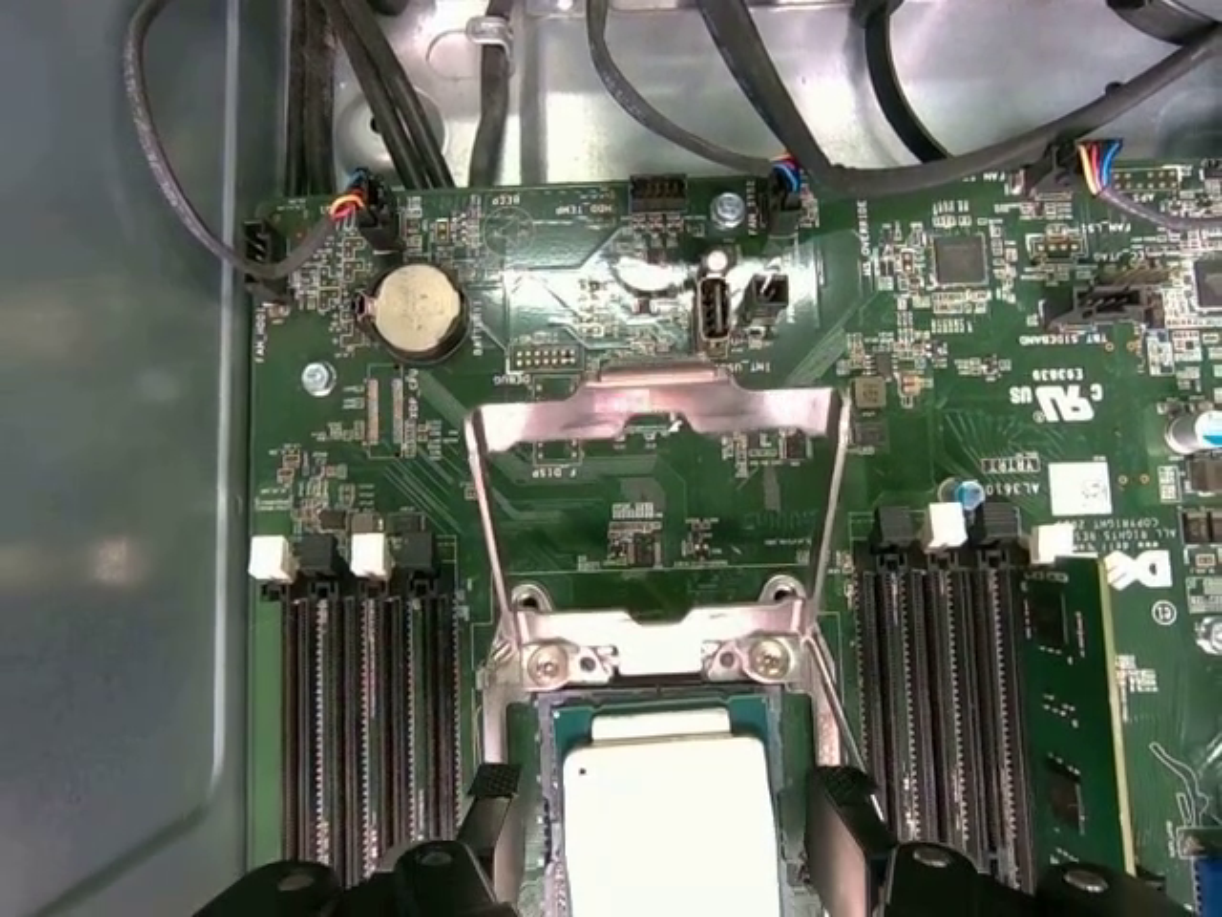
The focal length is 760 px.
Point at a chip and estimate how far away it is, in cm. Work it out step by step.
Location: (961, 262)
Edge pixels: (934, 260), (986, 260)
Size in pixels = 986 - 934 = 52 px
Real size ~ 1.2 cm
Distance = focal length * real size / size in pixels = 760 * 1.2 / 52 = 17.5 cm
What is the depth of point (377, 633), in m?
0.162
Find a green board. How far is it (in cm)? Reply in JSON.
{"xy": [923, 295], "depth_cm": 17.0}
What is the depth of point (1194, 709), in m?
0.160
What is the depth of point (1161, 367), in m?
0.167
